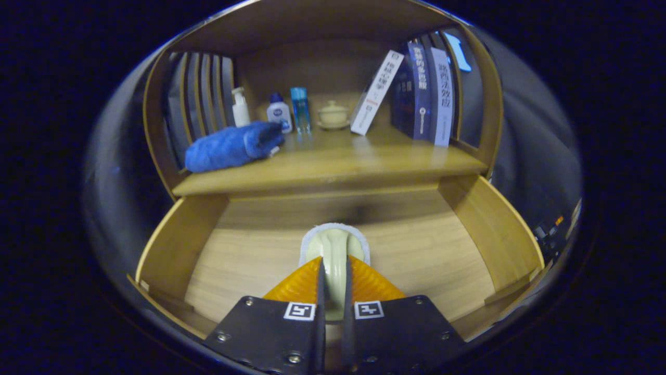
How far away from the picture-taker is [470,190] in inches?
8.76

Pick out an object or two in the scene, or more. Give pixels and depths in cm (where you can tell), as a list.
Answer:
- lidded cream cup (333,114): 36.6 cm
- small white bottle (279,112): 37.4 cm
- wooden drawer (171,245)
- rolled blue towel (231,146): 21.3 cm
- countertop (333,166): 22.0 cm
- blue tube (300,109): 36.6 cm

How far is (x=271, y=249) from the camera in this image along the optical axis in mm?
232

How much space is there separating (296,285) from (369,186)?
0.264 metres

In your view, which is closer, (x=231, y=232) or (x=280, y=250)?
(x=280, y=250)

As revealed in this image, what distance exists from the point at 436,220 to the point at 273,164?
286 millimetres

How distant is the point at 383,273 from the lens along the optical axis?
0.189 m

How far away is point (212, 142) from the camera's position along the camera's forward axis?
8.61 inches

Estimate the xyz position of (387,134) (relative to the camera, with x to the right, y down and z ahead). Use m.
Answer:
(0.116, -0.158, 0.354)

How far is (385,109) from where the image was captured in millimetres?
427

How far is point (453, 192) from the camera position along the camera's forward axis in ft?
0.879

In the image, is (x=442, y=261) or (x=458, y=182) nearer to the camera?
(x=442, y=261)

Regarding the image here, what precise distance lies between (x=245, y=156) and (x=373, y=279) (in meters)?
0.246

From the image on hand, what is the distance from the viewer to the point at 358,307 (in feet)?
0.212

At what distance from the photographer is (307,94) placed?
0.404 meters

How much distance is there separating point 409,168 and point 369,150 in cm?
8.8

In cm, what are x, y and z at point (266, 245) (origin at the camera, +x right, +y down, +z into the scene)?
(-10.9, 9.1, 23.9)

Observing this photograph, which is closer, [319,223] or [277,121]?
[319,223]
